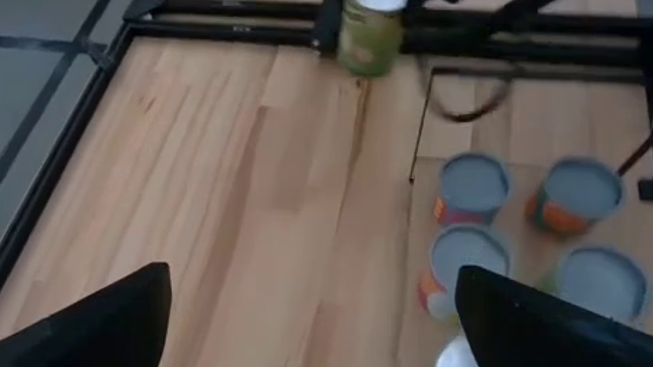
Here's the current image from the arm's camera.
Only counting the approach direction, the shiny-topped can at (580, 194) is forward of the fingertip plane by 291 millimetres.
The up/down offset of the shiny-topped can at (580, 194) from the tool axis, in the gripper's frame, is 69 millimetres down.
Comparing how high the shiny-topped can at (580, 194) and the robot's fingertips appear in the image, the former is higher.
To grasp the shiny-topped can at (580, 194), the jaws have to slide right.
